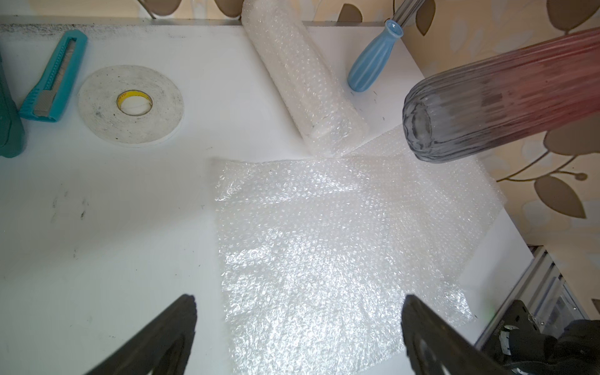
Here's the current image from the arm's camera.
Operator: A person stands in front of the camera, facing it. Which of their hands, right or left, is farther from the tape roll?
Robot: left
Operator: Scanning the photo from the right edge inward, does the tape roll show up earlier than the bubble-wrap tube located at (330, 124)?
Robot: no
